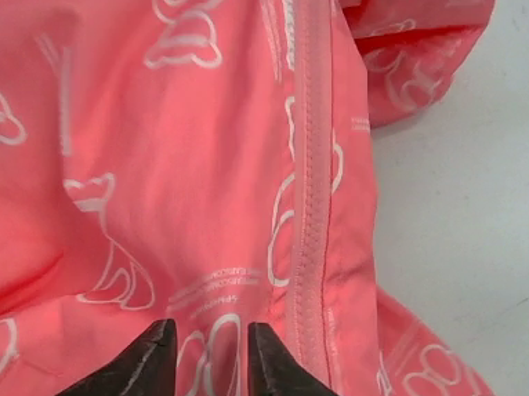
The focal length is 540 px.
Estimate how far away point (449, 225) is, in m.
0.37
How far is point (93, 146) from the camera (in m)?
0.21
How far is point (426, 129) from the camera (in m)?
0.40
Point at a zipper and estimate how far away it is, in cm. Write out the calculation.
Pixel: (305, 326)
Edge pixels: (295, 161), (330, 161)
Size in the image = 330 - 295 = 35 px
True size ≈ 1.3 cm
Distance = focal length * true size / size in the image = 540 * 1.3 / 35 = 20.1 cm
